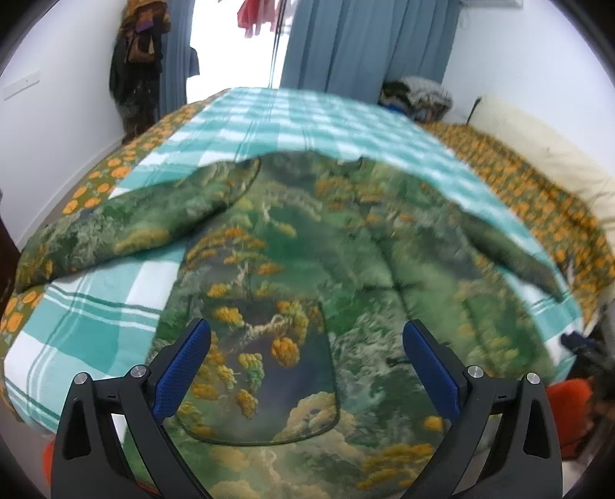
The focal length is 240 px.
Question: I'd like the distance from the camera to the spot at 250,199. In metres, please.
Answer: 0.352 m.

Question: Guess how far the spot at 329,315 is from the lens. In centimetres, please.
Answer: 23.2 cm.

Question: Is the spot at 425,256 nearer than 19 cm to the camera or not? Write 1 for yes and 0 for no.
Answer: 0

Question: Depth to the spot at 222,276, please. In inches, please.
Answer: 9.7 in.

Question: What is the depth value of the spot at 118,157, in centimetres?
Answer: 45.0 cm.

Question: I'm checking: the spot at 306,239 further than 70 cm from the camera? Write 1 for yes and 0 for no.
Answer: 0

